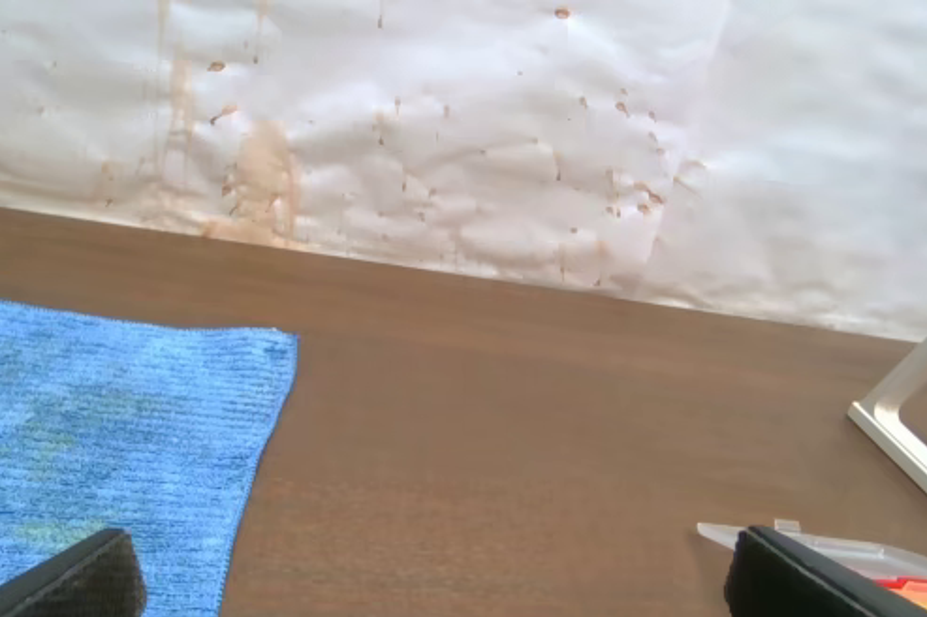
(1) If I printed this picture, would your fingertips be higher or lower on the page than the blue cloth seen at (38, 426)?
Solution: In the picture, the fingertips appear lower than the blue cloth seen at (38, 426).
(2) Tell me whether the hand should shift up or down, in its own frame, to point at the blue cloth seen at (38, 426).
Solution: It's down.
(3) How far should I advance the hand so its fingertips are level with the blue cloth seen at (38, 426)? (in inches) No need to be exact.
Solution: Estimated 8 in.
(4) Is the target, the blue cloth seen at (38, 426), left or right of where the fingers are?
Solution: Easy: left.
